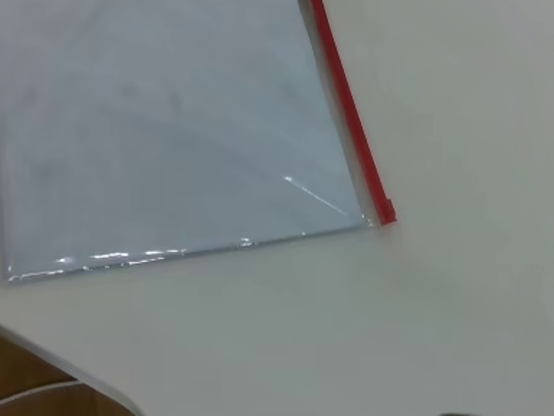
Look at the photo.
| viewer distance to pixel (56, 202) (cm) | 53.6 |
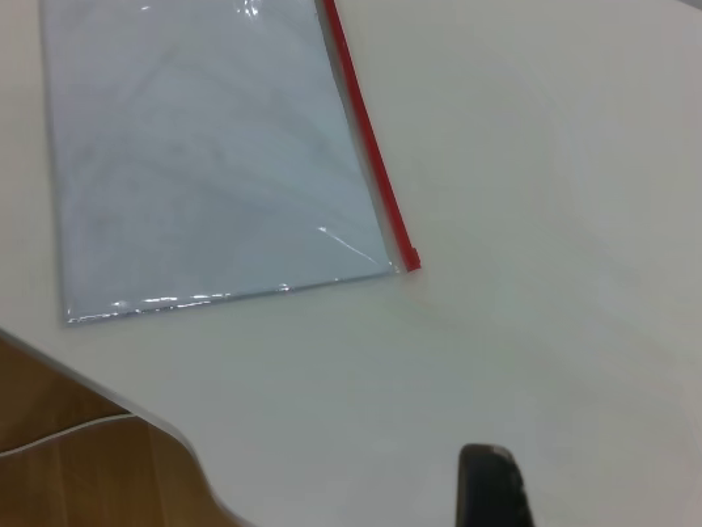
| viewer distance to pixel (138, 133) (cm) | 58.2 |
